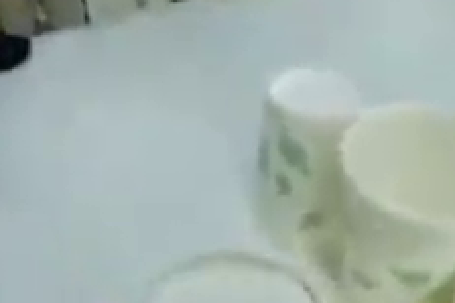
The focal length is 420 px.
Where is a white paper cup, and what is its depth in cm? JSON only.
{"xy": [312, 103], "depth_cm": 18.5}
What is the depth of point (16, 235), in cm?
24.1
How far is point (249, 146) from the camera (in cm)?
30.1
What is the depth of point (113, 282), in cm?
21.0
